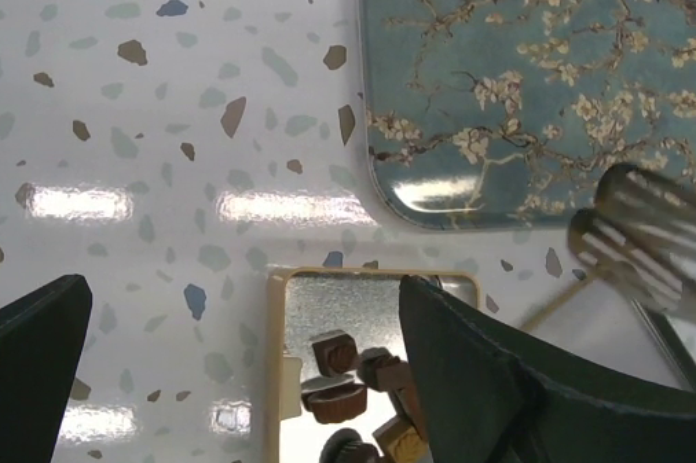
- Please say whether the chocolate seen at (340,404) lies to the right of the robot's hand.
Options: Yes | No
- Yes
- Forward distance along the tool axis, fingertips to the chocolate seen at (340,404)?
Options: 2.0 cm | 3.4 cm
- 3.4 cm
- Report the depth value at the tray seen at (533,61).
Options: 37.2 cm | 19.2 cm
- 37.2 cm
- Would the gripper have to move left or right to meet the tray seen at (533,61)?
Options: right | left
- right
